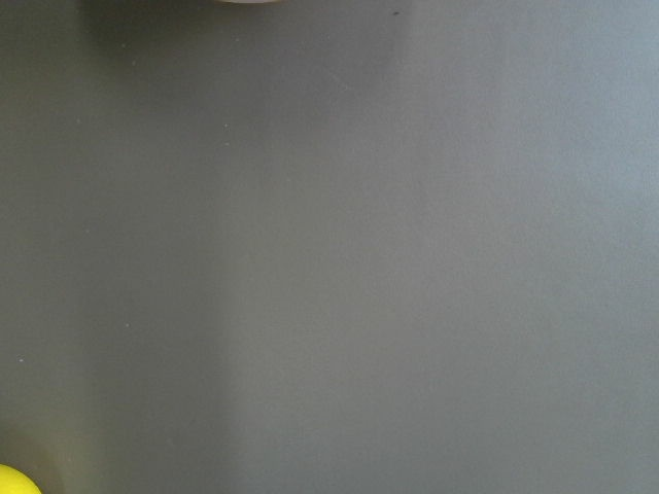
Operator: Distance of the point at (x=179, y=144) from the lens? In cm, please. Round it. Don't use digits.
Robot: thirty centimetres
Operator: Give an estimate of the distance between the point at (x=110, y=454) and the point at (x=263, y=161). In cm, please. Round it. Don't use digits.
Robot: twenty-two centimetres
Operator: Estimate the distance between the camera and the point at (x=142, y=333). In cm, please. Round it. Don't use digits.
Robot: thirty-one centimetres
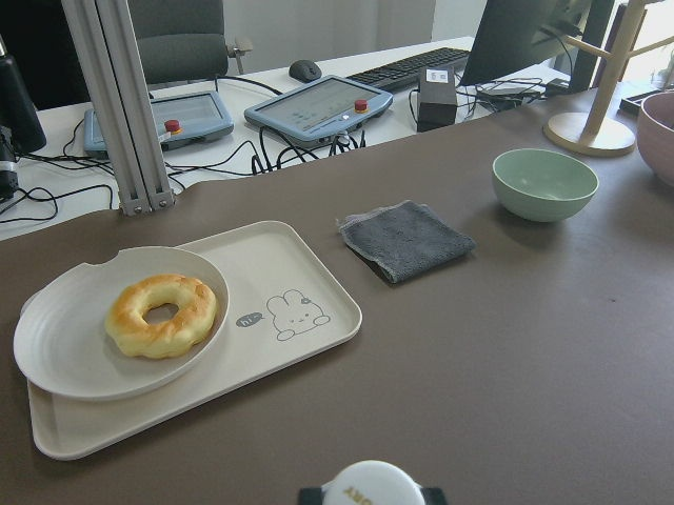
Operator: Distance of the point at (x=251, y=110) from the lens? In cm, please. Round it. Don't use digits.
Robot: one hundred ten centimetres
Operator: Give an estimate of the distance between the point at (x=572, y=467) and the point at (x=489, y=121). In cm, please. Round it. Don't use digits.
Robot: sixty-six centimetres
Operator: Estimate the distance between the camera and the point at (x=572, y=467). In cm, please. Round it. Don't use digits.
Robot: thirty-nine centimetres
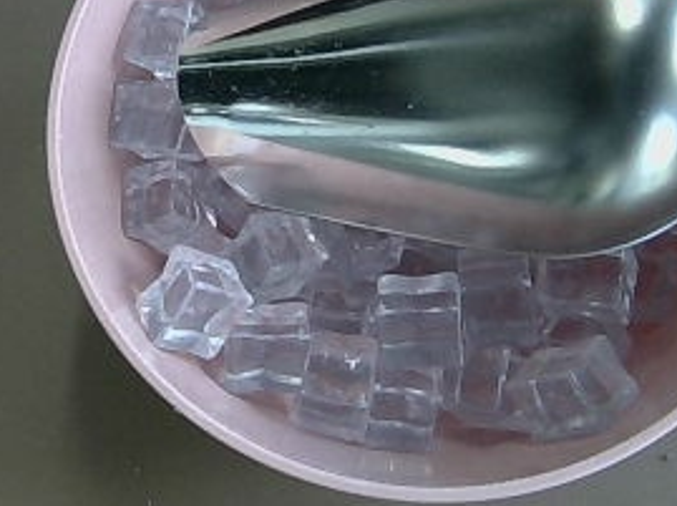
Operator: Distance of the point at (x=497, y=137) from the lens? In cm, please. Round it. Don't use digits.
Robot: thirty centimetres
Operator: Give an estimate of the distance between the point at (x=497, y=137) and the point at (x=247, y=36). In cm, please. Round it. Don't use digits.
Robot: eight centimetres
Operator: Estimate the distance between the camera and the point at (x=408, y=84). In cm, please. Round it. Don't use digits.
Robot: thirty-one centimetres
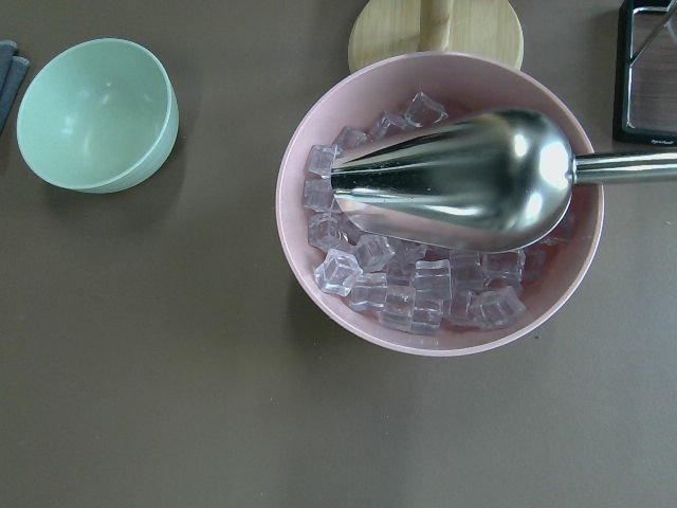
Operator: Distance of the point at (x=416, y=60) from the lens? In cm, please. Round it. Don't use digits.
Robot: thirty-three centimetres
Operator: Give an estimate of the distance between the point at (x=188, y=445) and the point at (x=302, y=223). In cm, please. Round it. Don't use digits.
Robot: twenty centimetres
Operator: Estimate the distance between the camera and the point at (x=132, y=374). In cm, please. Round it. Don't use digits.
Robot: forty centimetres
